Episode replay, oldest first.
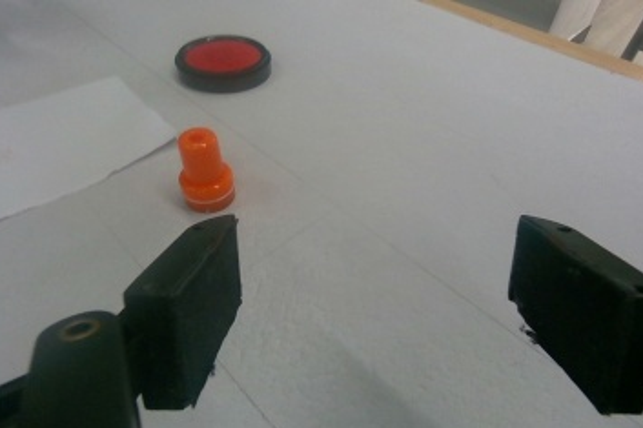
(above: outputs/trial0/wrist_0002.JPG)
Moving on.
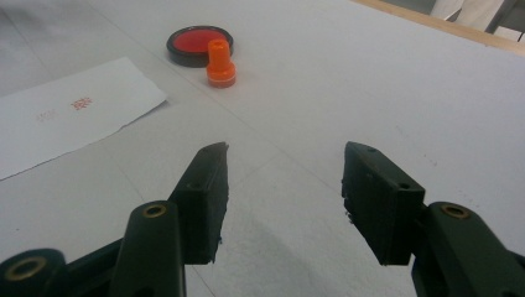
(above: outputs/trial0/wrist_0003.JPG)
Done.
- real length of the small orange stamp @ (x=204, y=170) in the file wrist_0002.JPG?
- Somewhere around 4.0 centimeters.
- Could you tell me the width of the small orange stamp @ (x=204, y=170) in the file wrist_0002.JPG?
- 2.4 centimeters, roughly.
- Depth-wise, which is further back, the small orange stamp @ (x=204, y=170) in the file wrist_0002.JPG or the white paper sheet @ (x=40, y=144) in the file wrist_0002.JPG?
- I'd go with the white paper sheet.
